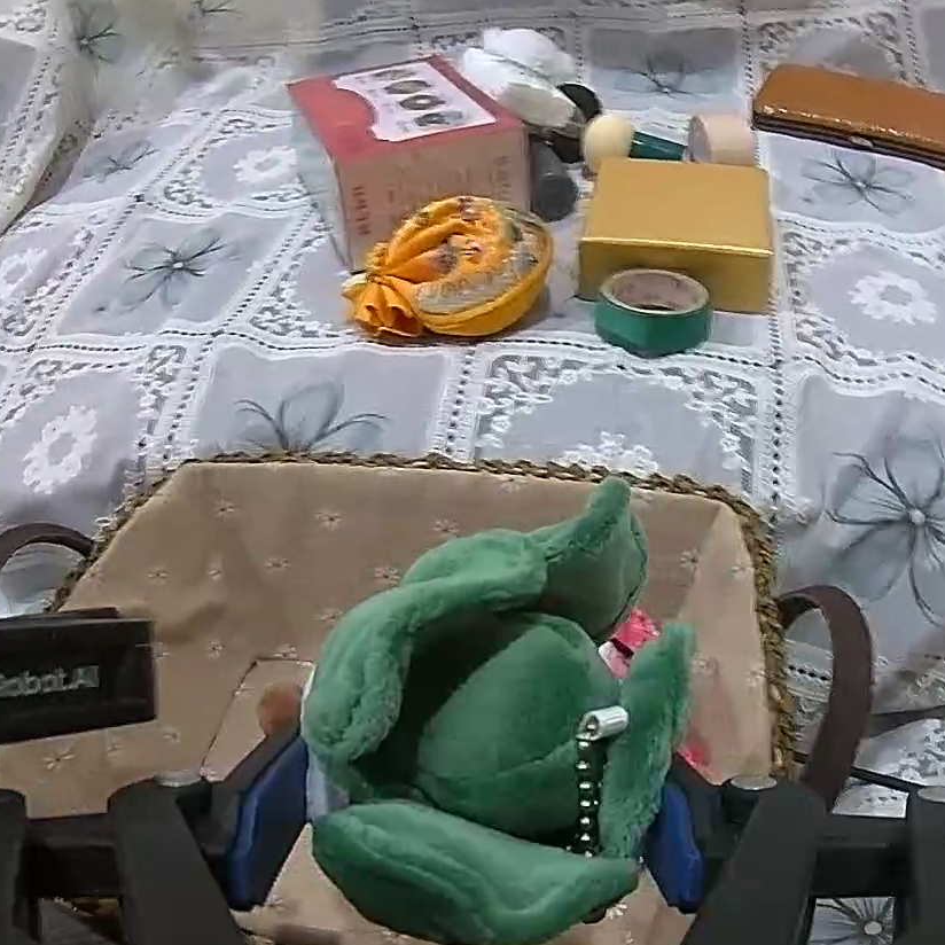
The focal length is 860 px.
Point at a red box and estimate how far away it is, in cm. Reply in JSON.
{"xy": [392, 138], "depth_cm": 37.9}
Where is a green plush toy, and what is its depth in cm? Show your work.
Pixel: (450, 692)
Edges: (350, 798), (688, 665)
Apparent size = sqrt((688 - 350)**2 + (798 - 665)**2) = 363 px
Real size ~ 5.6 cm
Distance = focal length * real size / apparent size = 860 * 5.6 / 363 = 13.3 cm
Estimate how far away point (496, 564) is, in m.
0.130
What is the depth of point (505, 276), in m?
0.335
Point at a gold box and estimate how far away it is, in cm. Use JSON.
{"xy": [699, 220], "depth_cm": 35.4}
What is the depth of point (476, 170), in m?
0.392
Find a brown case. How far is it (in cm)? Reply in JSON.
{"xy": [813, 102], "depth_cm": 47.2}
